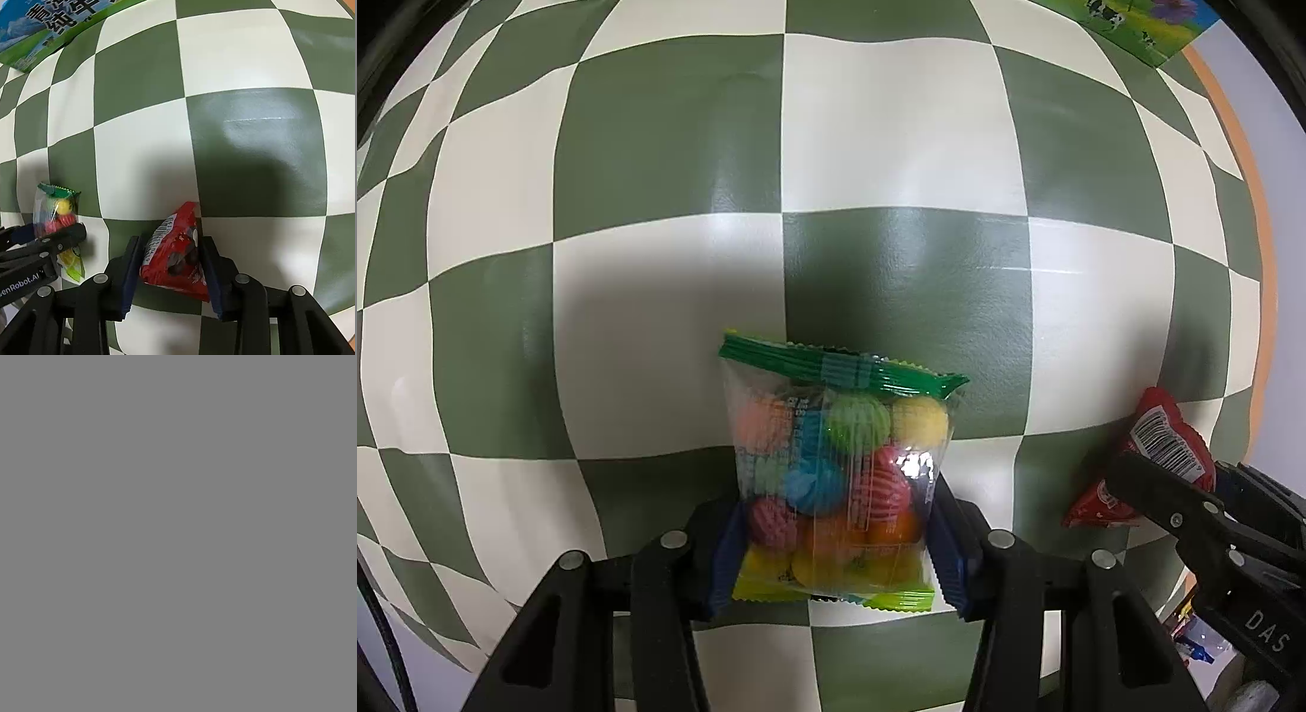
From point <240, 167> to the red snack packet at <175, 255> it is two inches.
Seen from the camera, point <84, 180> lies further off than point <220, 304> by about three inches.
Between point <240, 167> and point <143, 216>, the one that comes first in depth is point <240, 167>.
Relative to the camera, the red snack packet at <175, 255> sits at a depth of three inches.
The range from the camera to point <288, 136> is four inches.
Point <263, 138> and point <103, 63> differ in depth, and the closer of them is point <263, 138>.
